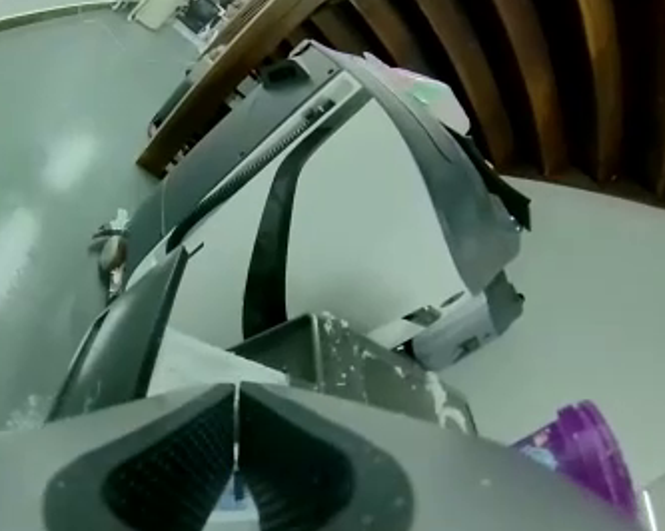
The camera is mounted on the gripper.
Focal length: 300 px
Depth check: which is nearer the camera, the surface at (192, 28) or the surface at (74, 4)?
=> The surface at (74, 4) is closer.
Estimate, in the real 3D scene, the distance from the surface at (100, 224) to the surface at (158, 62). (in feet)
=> Estimated: 7.5 ft.
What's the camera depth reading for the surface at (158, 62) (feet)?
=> Maybe 7.1 ft.
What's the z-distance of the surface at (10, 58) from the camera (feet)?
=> Its depth is about 2.4 ft.
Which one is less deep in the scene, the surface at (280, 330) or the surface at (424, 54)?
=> Should be the surface at (280, 330).
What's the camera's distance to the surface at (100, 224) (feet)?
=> Roughly 3.1 ft from the viewpoint.
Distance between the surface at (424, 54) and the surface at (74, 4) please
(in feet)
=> I get 8.8 ft.
